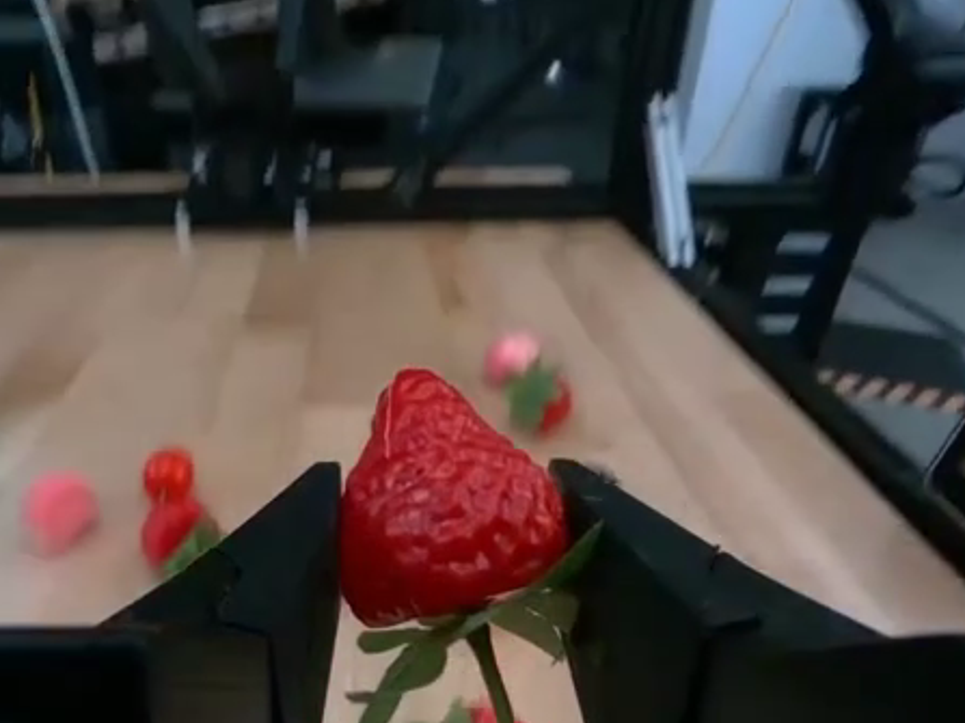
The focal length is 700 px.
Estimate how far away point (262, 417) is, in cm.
38.8
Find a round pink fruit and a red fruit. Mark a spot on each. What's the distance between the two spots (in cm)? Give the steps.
Round pink fruit: pixel (57, 512), depth ≈ 29.5 cm
Red fruit: pixel (454, 531), depth ≈ 7.8 cm
Gap across the image ≈ 15.1 cm
Depth gap = 29.5 − 7.8 = 21.7 cm
Distance = √(gap across the image² + depth gap²) = √(15.1² + 21.7²) = 26.4 cm
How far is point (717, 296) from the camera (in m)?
0.516
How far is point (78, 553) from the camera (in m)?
0.298
